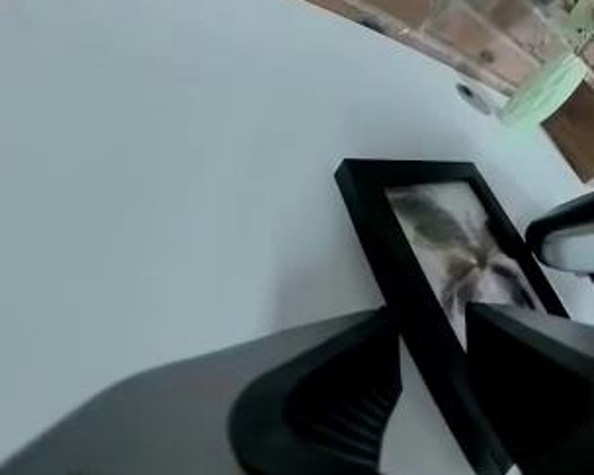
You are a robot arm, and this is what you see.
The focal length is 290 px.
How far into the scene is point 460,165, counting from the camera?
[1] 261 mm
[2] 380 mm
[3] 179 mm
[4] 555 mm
3

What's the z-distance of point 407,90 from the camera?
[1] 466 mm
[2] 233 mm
2

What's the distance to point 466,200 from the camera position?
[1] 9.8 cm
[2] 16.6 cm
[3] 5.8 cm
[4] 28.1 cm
2

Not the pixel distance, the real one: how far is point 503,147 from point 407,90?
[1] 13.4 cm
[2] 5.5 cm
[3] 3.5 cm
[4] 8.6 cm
1

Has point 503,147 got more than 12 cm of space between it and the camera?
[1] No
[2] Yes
2

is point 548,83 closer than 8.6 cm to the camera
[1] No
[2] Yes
1

